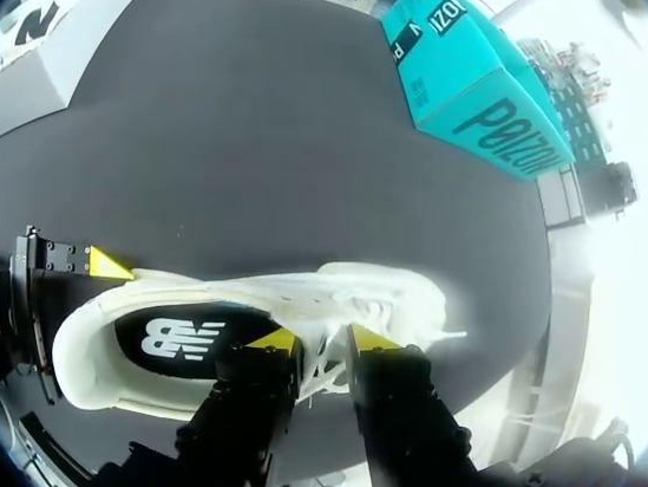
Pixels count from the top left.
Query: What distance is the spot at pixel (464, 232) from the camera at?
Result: 30.9 cm
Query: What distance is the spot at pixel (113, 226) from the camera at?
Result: 15.5 cm
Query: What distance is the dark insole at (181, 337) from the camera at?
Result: 13.8 cm
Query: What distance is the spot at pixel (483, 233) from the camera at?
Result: 33.0 cm
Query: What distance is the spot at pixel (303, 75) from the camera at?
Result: 24.4 cm
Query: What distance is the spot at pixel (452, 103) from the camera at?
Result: 23.5 cm
